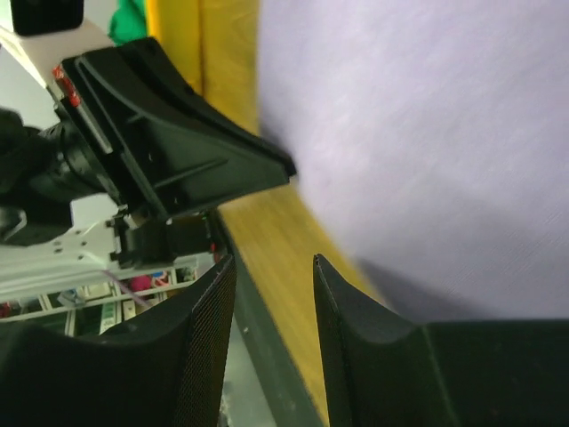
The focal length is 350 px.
What's the camera-distance offset of pixel <354, 210> beyond pixel <412, 180>? Roughly is fine.

42 mm

Range to pixel <59, 78>? Roughly is fine.

179 mm

Compute the depth of pixel <531, 157> in camera coordinates. Roughly is fine.

90 mm

